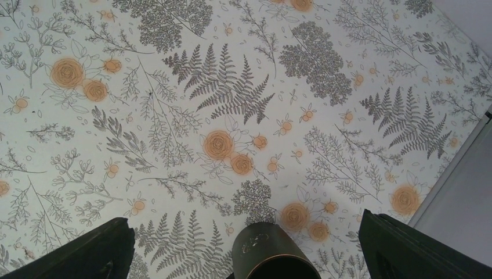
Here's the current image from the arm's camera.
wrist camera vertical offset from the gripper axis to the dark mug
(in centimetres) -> 12.7 centimeters down
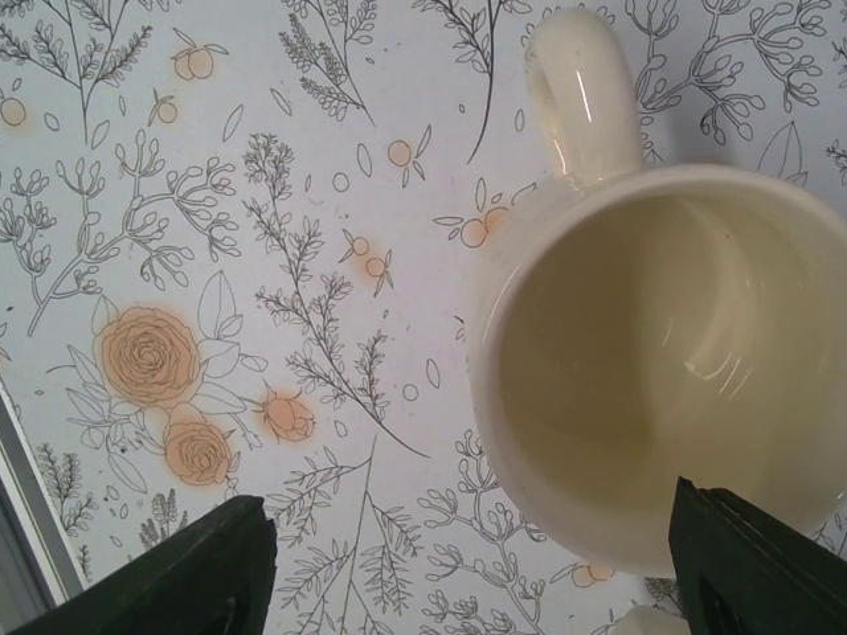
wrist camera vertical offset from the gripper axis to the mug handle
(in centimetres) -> 6.5 centimeters up
